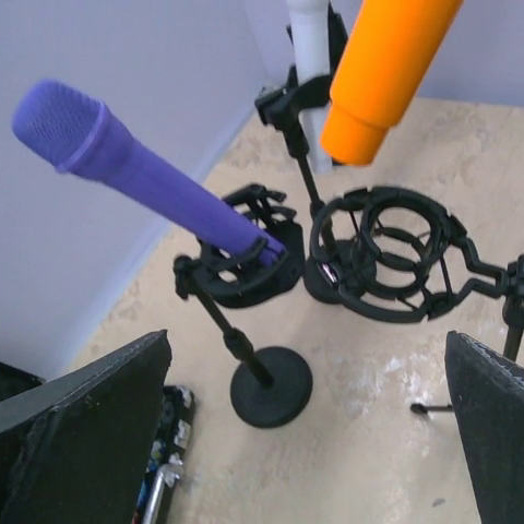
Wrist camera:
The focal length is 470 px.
[request] If we want the gripper closer to the orange microphone @ (403, 26), do we nudge it right or left?
[reply] Right.
[request] The purple microphone @ (68, 128) is where the orange microphone @ (403, 26) has to end up. Which way does it move, left or right?
[reply] Left.
[request] The purple microphone @ (68, 128) doesn't move, so does the orange microphone @ (403, 26) have to travel farther from the camera or closer to the camera to get to it?
[reply] Farther.
